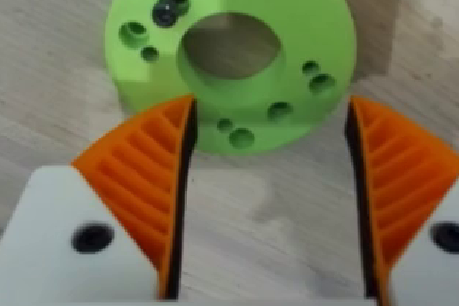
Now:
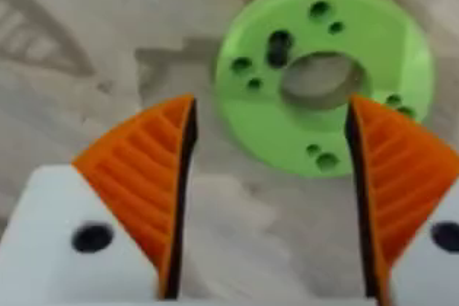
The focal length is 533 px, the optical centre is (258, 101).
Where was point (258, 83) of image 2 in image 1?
[154, 52]
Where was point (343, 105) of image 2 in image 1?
[255, 65]
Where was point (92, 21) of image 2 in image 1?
out of view
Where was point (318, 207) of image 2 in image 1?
[251, 178]
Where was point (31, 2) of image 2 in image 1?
out of view
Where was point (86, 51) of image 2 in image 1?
out of view
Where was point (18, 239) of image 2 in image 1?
on the gripper
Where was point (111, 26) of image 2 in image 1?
out of view
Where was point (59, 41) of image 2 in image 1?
out of view
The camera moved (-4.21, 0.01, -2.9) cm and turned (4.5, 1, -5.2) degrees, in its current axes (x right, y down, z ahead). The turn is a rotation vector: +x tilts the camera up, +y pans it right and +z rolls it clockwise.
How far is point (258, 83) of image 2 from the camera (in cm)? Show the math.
In image 1: (154, 52)
Lens distortion: small
Without the rotation = (154, 52) rotated by (-4.5, -1, 5.2) degrees = (148, 84)
Shift in x = 148 - 258 = -110 px
Pixels from centre = 148 - 258 = -110 px
Depth = (focal length * move right - pixels from centre * move ahead) / shift = (533 * (-4.21) - (-110) * (-2.9)) / (-110) = (-2243.93 - 319) / (-110) = -2562.93 / (-110) = 23.3 cm
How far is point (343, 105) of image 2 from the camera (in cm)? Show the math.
In image 1: (255, 65)
Lens distortion: small
Without the rotation = (255, 65) rotated by (-4.5, -1, 5.2) degrees = (247, 106)
Shift in x = 247 - 343 = -96 px
Pixels from centre = 247 - 258 = -11 px
Depth = (focal length * move right - pixels from centre * move ahead) / shift = (533 * (-4.21) - (-11) * (-2.9)) / (-96) = (-2243.93 - 31.9) / (-96) = -2275.83 / (-96) = 23.7 cm
